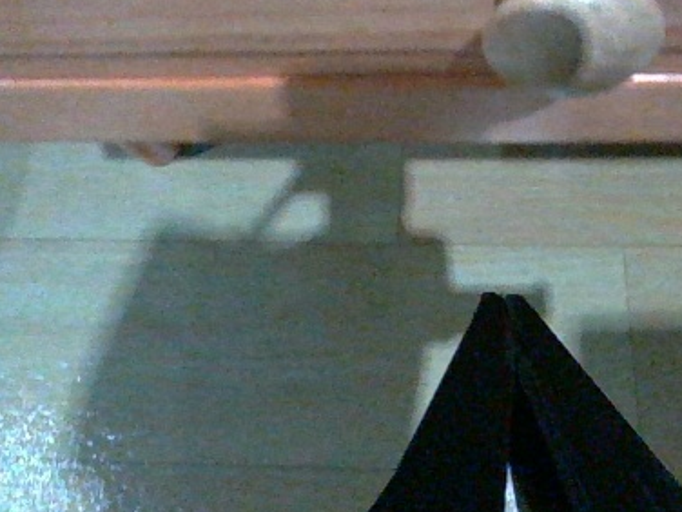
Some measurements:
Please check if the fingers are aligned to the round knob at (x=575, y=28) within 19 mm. no
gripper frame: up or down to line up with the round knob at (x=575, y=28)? up
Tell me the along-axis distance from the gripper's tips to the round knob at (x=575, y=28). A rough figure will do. roughly 1 cm
